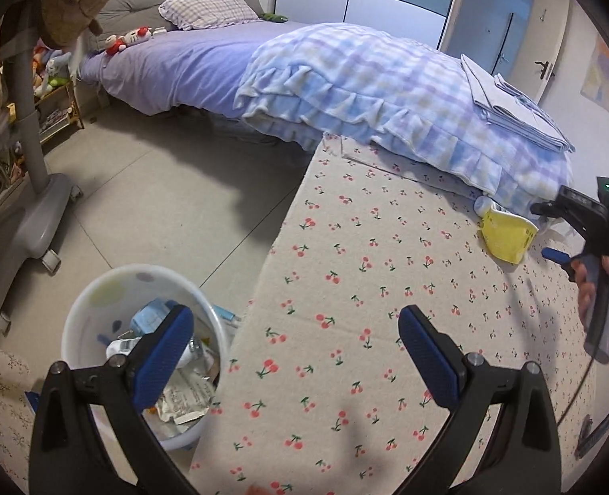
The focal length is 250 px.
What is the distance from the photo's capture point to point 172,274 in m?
0.22

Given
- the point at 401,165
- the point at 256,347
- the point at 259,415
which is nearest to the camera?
the point at 259,415

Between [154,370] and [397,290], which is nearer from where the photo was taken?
[154,370]

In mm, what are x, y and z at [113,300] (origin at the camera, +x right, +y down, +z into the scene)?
(-217, 63, 214)

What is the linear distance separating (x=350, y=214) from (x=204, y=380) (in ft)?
0.86

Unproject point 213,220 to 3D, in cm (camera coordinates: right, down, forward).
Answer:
(-24.7, -7.4, 63.6)

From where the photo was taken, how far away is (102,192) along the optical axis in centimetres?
62.4

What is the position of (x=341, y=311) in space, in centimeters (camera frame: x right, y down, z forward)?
(3.4, 5.9, 22.0)

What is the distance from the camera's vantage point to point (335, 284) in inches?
9.23

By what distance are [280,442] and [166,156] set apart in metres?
0.93

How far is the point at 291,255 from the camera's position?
245mm

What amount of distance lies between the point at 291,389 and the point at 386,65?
46.8 centimetres

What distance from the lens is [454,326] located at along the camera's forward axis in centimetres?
22.5

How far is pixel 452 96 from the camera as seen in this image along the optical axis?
0.29 metres

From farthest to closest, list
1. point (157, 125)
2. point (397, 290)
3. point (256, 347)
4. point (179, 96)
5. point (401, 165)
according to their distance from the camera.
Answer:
point (157, 125) > point (179, 96) > point (401, 165) > point (397, 290) > point (256, 347)

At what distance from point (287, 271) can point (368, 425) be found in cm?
16.3

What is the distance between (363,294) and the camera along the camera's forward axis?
0.23m

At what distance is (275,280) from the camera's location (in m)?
0.23

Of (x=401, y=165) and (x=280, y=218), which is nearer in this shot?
(x=401, y=165)

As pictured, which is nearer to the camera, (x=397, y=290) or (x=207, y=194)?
(x=397, y=290)

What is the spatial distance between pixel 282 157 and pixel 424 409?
0.83m

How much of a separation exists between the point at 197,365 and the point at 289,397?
12.9cm

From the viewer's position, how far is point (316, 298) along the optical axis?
0.22 meters
